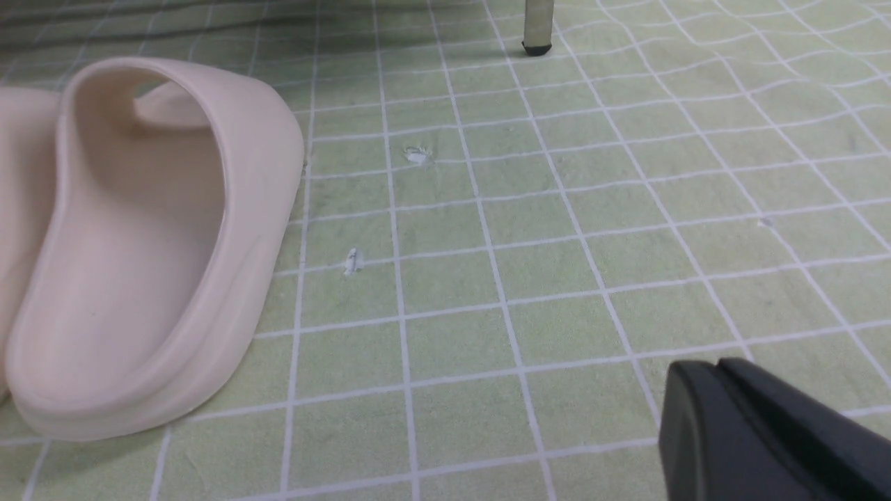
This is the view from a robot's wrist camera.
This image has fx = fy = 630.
teleop here, will the cream slide located at (147, 237) fit between the pads at 7 cm open? Answer yes or no.
No

From the camera, how far is the cream slide located at (147, 237)?
About 31.3 cm from the camera.

